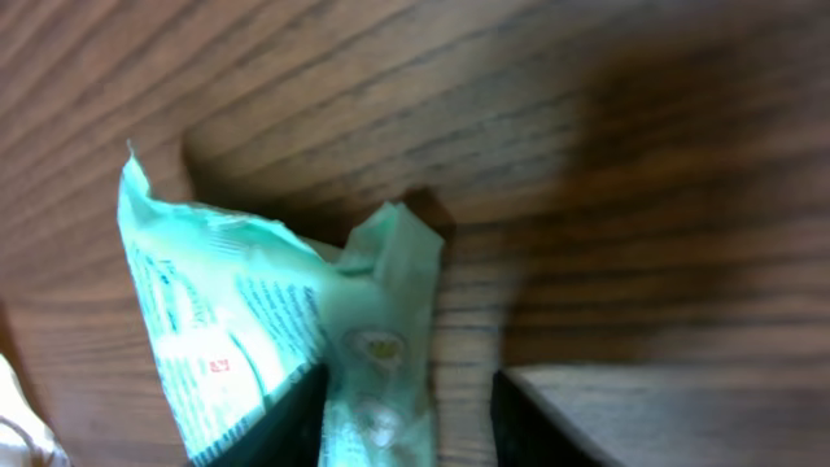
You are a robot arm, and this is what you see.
Centering the tool tip on the packet at <266, 302> calls for a sideways translation of 3cm to the left.
Viewed through the wrist-mounted camera, the packet at <266, 302> is displaced vertically from the gripper's boresight by 2cm up.
